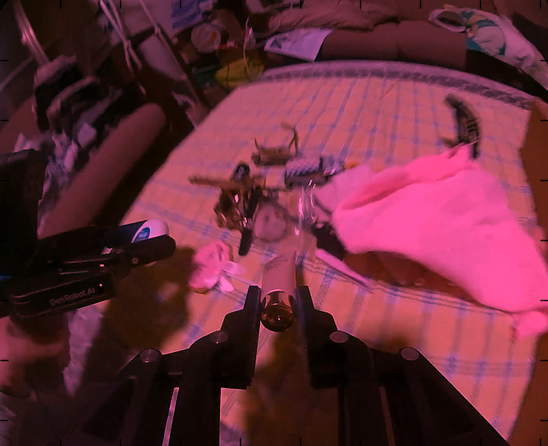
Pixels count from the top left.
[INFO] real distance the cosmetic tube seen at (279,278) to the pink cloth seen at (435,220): 9.9 cm
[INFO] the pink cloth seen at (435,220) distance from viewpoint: 11.5 cm
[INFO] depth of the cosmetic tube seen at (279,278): 13.0 cm
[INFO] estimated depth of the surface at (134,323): 20.4 cm
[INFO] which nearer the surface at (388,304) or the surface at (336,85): the surface at (388,304)
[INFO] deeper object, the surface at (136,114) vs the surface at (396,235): the surface at (136,114)
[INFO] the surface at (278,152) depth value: 28.1 cm
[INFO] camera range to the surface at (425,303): 13.6 cm
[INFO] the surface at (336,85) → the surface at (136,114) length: 75.2 cm
